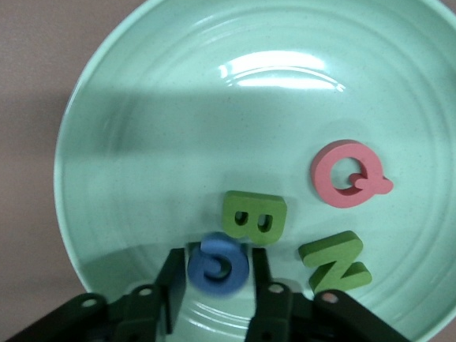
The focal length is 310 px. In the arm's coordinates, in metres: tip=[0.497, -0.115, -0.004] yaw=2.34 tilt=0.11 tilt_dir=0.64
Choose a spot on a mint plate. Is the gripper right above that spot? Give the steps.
Mint plate: pixel (126, 160)
Going straight down, the gripper lands at: (217, 264)
Offset right in the image: about -0.041 m
Offset up in the image: about 0.059 m
Image right, in the arm's axes = (cos(yaw), sin(yaw)) = (cos(2.34), sin(2.34)) = (-0.696, 0.718)
Image up, in the arm's axes = (-sin(yaw), cos(yaw)) = (-0.718, -0.696)
Move = offset right * image right + offset up * image up = -0.041 * (-0.696, 0.718) + 0.059 * (-0.718, -0.696) = (-0.014, -0.071) m
Goal = tip + move = (0.497, -0.115) + (-0.014, -0.071) = (0.483, -0.186) m
Distance to move = sqrt((-0.014)^2 + (-0.071)^2) = 0.072 m
Lined up (within 0.02 m)? 0.072 >= 0.02, so no
